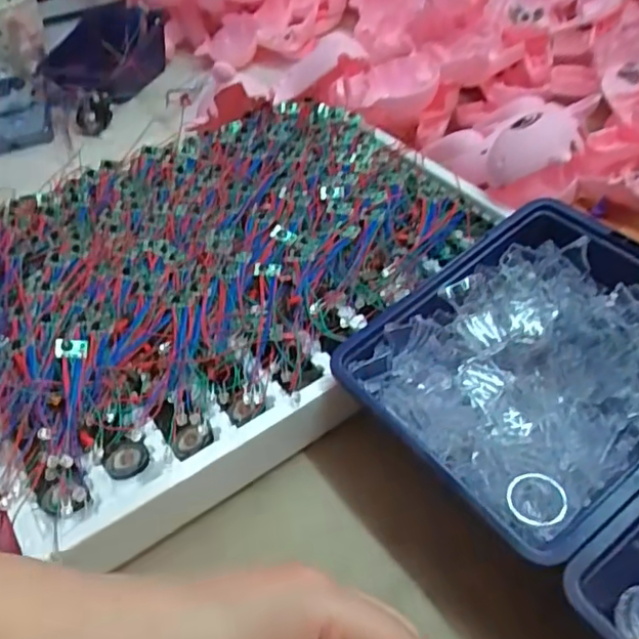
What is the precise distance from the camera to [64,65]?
2.205ft

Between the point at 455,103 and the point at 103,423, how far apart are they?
403 mm

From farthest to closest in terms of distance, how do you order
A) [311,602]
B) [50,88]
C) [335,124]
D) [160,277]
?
1. [50,88]
2. [335,124]
3. [160,277]
4. [311,602]

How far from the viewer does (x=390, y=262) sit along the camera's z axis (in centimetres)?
38.2

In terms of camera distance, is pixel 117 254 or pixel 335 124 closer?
pixel 117 254

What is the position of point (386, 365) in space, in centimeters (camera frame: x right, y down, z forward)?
(3.5, 2.4, 32.2)

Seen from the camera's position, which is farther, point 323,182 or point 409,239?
point 323,182

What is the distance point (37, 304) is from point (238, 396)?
143 millimetres

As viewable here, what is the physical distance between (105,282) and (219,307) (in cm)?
7.9

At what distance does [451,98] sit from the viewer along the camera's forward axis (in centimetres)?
53.7

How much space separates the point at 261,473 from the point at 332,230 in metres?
0.161

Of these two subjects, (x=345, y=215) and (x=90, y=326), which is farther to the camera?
(x=345, y=215)

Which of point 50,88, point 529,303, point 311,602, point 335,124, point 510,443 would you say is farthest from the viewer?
point 50,88

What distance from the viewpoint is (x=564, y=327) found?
0.322m

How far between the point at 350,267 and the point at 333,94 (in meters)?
0.283

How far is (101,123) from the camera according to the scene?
65.6cm

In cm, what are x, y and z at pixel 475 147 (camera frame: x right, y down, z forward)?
(11.5, -12.6, 45.5)

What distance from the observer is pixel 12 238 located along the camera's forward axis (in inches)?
16.42

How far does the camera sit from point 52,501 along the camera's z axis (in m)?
0.311

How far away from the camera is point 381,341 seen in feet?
1.057

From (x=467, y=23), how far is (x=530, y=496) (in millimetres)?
444

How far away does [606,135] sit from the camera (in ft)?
1.385

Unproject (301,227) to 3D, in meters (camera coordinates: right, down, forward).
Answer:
(-0.012, -0.060, 0.404)
